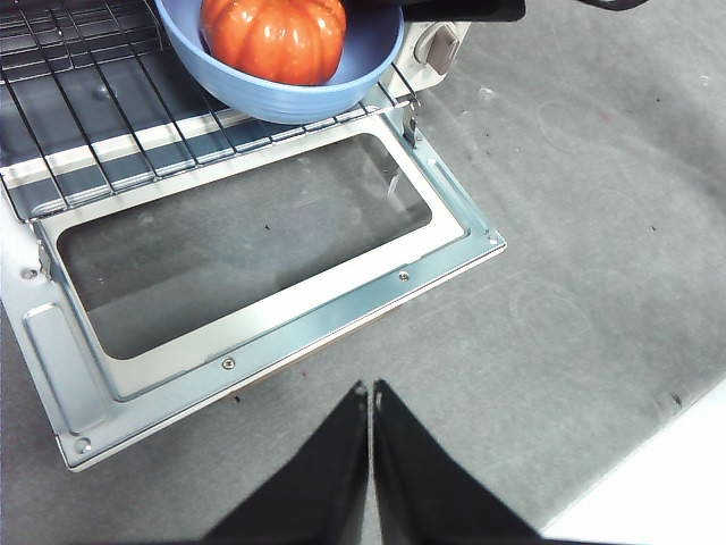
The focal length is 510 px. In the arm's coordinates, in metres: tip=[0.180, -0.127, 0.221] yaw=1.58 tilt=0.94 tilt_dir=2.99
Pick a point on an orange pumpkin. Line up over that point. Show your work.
Orange pumpkin: pixel (275, 38)
Where the gripper would land: (298, 514)
Error right in the picture ≈ -0.040 m
Error up in the picture ≈ 0.211 m
Picture right, in the arm's axes = (cos(yaw), sin(yaw)) = (cos(1.58), sin(1.58)) = (-0.009, 1.000)
Picture up, in the arm's axes = (-sin(yaw), cos(yaw)) = (-1.000, -0.009)
Move = error right × picture right + error up × picture up = -0.040 × (-0.009, 1.000) + 0.211 × (-1.000, -0.009) = (-0.211, -0.042) m
New position = tip + move = (0.180, -0.127) + (-0.211, -0.042) = (-0.031, -0.169) m
Distance to move = √((-0.211)² + (-0.042)²) = 0.215 m
Already lined up (within 0.02 m)? 0.215 ≥ 0.02, so no
